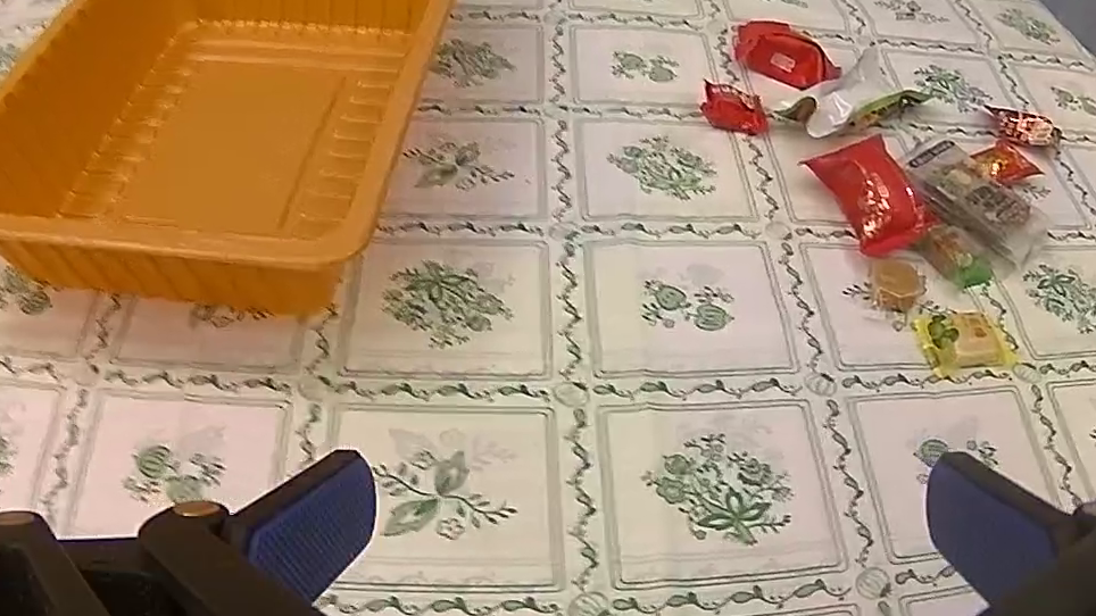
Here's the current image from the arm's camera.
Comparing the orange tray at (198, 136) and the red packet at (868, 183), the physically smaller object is the red packet.
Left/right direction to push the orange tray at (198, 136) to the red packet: right.
